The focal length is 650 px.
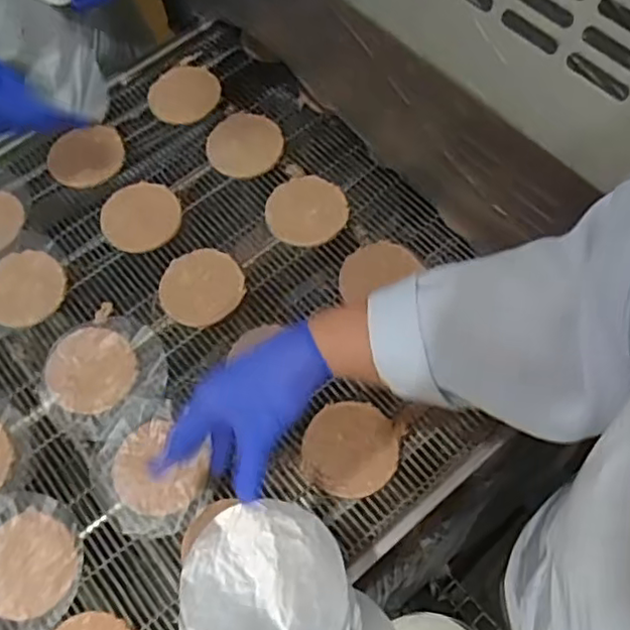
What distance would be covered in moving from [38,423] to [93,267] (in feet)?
0.58

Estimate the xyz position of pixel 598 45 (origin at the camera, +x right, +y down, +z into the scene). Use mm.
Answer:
(184, -174, 423)

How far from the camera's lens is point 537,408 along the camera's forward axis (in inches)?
16.64

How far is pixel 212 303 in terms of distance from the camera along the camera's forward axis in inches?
26.26

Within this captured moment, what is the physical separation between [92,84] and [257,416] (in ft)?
1.43

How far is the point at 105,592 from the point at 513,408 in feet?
1.22

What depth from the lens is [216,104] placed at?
2.598ft

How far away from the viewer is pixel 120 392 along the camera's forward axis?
63.3 centimetres

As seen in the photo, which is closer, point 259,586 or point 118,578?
point 259,586

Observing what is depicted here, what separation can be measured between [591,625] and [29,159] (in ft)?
2.45

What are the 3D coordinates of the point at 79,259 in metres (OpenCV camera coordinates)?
(-0.251, -0.058, 0.714)

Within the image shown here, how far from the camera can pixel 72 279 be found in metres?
0.70

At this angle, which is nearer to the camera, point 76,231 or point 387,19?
point 387,19

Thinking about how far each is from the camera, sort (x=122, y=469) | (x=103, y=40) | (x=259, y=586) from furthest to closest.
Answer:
(x=103, y=40), (x=122, y=469), (x=259, y=586)

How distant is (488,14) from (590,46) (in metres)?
0.08

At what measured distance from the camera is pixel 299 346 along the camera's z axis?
0.45m

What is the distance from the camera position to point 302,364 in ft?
1.47

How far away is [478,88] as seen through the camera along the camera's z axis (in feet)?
1.61

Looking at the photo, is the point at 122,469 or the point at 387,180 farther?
the point at 387,180

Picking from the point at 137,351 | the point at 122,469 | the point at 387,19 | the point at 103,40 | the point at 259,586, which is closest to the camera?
the point at 259,586

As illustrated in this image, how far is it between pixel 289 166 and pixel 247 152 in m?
0.05

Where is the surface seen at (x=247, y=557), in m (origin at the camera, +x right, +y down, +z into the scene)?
(-0.050, 0.180, 0.474)

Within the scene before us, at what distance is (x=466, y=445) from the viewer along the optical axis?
0.57m
